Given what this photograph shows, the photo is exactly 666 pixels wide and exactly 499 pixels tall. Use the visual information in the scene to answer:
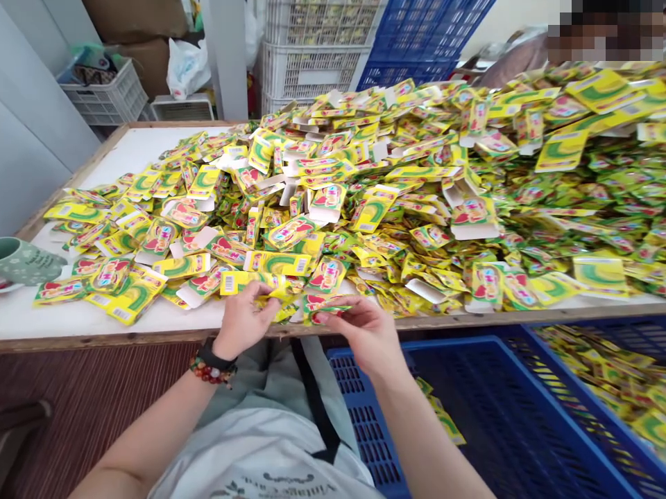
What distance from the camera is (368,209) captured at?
474 mm

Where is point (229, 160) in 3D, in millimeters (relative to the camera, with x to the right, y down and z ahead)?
(-219, -260, 431)

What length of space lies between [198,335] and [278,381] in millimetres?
222

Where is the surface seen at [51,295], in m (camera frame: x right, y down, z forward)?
(-0.498, 0.113, 0.251)

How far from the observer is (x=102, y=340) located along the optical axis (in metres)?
0.24

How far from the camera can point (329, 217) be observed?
1.407 ft

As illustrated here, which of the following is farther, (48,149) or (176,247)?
(48,149)

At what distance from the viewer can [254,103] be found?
176.1 cm

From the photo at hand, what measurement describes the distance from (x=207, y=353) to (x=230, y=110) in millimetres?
2134

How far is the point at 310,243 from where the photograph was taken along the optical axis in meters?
0.42

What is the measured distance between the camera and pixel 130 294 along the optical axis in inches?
11.59

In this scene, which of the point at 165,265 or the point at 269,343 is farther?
the point at 269,343

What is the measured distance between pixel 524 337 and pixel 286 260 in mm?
826

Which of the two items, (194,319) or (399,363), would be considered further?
(194,319)

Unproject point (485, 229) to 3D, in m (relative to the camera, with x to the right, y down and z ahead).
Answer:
(0.246, -0.045, 0.486)

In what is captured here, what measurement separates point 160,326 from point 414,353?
1.04 metres

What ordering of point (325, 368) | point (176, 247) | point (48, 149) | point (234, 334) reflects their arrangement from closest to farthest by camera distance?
point (234, 334)
point (176, 247)
point (325, 368)
point (48, 149)

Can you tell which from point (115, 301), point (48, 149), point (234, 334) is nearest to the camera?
point (234, 334)

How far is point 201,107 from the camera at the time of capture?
57.95 inches

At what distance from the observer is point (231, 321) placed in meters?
0.25

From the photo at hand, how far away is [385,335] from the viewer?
0.902ft

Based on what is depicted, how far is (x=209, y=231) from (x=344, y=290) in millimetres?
293

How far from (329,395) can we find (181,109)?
237.4 centimetres
